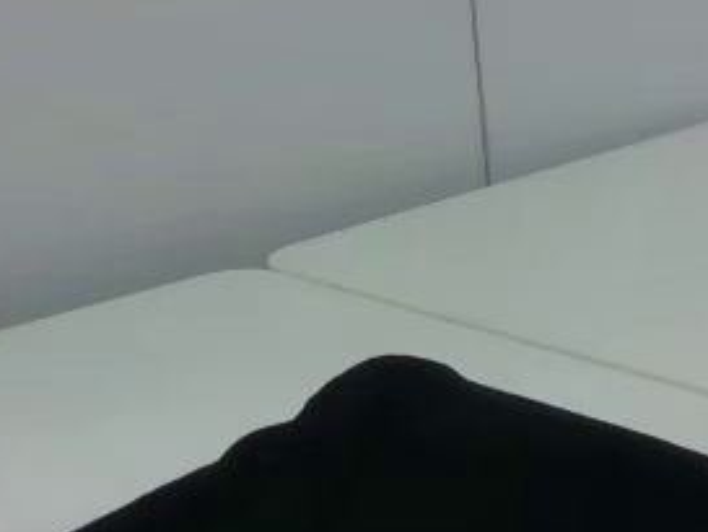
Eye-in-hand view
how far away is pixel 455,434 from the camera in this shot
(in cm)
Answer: It's 55.0 cm away.
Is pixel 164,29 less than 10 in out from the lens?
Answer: no
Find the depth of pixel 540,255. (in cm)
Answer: Its depth is about 78.9 cm.
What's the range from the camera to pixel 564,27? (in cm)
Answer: About 97.4 cm.
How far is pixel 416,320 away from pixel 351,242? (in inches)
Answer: ~6.1 in
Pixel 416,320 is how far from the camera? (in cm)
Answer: It's about 70.8 cm away.
